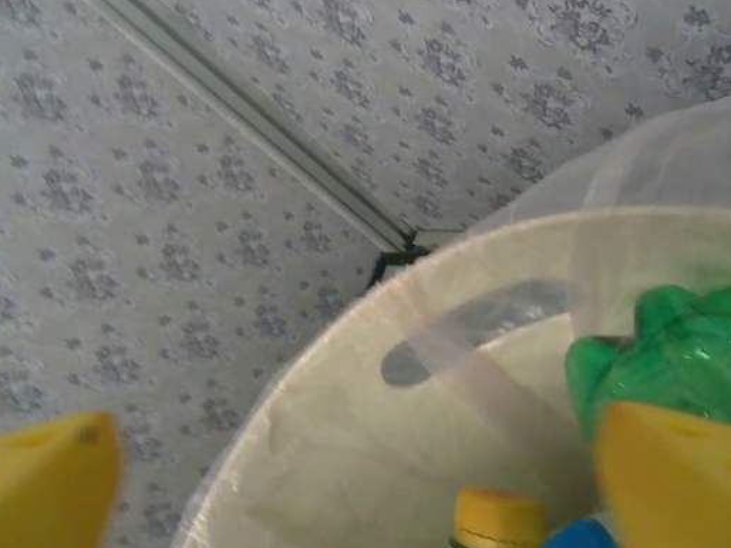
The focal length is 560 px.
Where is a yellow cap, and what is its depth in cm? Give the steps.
Location: (501, 523)
Edges: (455, 517), (547, 530)
Span in the image = sqrt((547 - 455)**2 + (530 - 517)**2) = 93 px
True span ~ 2.9 cm
Distance = focal length * true span / span in the image = 560 * 2.9 / 93 = 17.5 cm
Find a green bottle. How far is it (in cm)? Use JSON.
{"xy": [718, 357], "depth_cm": 13.0}
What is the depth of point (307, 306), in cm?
68.0
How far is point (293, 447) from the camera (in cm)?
22.1
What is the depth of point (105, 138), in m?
0.535
